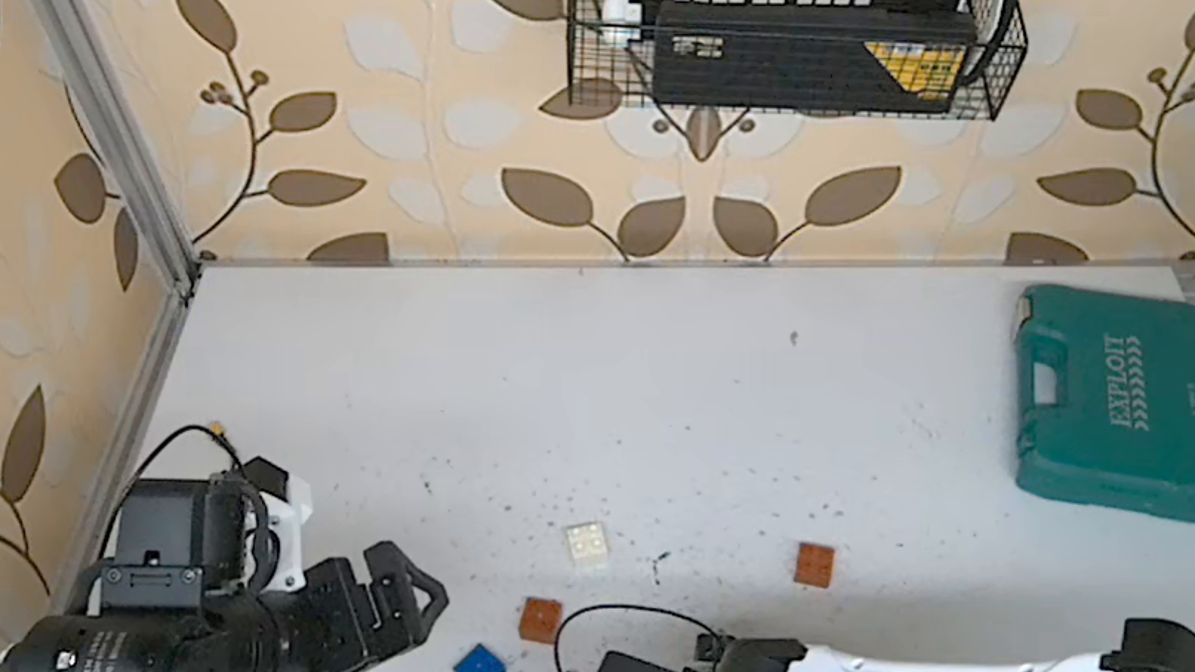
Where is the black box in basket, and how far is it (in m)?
(929, 25), 0.836 m
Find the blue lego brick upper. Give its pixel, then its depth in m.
(479, 668), 0.915 m
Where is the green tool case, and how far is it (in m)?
(1126, 398), 1.043 m
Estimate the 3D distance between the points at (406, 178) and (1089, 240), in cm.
76.6
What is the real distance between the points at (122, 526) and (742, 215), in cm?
80.5
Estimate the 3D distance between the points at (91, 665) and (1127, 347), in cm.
96.0
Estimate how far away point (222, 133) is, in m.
1.127
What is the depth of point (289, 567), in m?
0.649
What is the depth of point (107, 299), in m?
1.137
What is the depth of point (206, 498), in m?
0.563
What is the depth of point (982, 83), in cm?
92.5
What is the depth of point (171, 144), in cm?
114.3
